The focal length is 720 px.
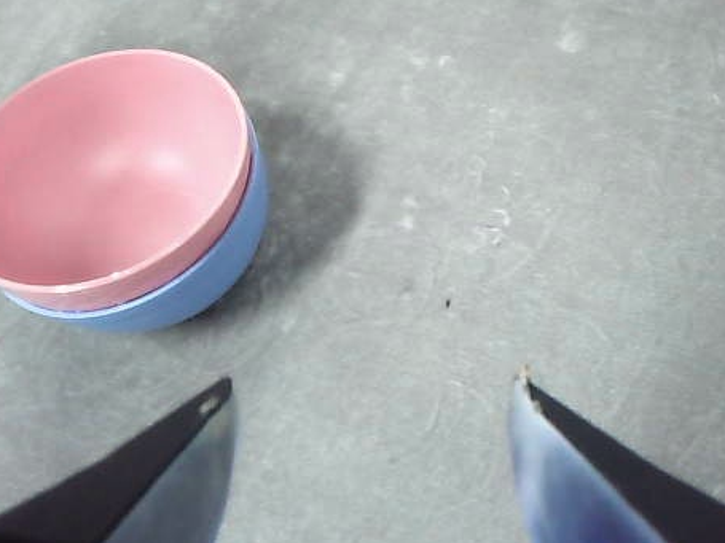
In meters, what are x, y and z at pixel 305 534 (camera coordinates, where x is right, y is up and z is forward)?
(-0.026, -0.121, 0.334)

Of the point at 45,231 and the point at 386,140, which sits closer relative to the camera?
the point at 45,231

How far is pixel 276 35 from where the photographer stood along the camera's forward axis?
49.0 centimetres

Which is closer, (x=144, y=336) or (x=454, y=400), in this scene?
(x=454, y=400)

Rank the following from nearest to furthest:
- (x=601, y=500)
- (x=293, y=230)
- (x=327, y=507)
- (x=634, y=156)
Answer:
(x=601, y=500)
(x=327, y=507)
(x=634, y=156)
(x=293, y=230)

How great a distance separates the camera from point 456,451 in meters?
0.33

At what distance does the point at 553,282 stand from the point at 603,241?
0.03m

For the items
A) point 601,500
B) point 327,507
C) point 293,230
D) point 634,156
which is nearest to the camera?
point 601,500

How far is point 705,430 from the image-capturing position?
312 mm

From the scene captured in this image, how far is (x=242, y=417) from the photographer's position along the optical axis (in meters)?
0.37

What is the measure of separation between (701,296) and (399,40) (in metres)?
0.24

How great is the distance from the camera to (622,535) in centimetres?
8.8

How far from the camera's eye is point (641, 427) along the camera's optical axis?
0.32 metres

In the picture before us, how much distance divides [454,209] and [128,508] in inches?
12.74

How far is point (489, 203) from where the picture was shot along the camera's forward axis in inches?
15.35

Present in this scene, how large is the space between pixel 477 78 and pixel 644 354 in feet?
0.64

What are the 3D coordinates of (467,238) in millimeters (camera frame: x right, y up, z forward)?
(56, 18, 383)

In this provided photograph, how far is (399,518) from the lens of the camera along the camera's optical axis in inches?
12.87

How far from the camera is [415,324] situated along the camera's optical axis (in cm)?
36.8

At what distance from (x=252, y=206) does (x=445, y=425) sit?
0.14 metres

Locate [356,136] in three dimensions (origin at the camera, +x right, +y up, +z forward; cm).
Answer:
(-0.4, 8.2, 43.3)

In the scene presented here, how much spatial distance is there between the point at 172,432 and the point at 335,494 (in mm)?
248

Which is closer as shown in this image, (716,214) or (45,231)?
(716,214)
